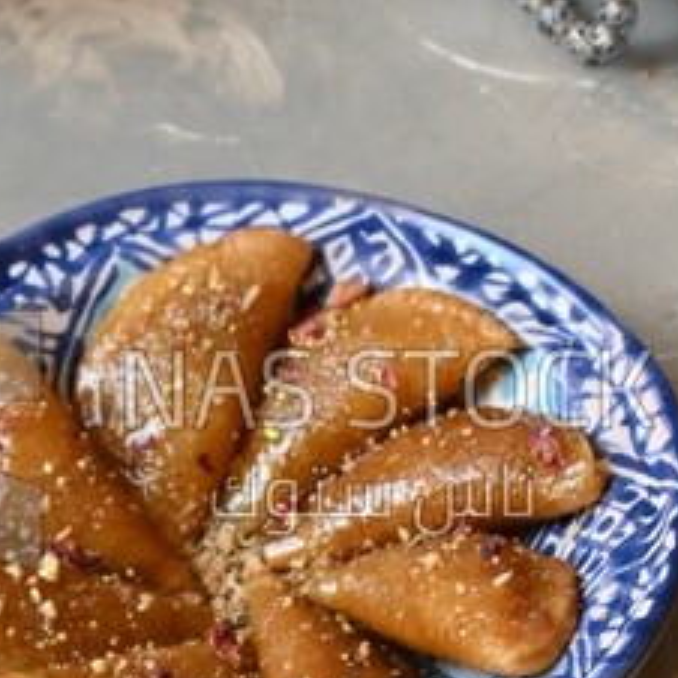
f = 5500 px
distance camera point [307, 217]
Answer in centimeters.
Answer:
157 cm
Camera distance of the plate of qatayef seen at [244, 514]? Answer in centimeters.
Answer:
152 cm
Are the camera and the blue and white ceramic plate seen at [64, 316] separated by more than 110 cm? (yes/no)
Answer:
yes
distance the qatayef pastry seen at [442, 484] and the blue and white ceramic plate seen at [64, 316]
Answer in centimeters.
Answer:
13 cm
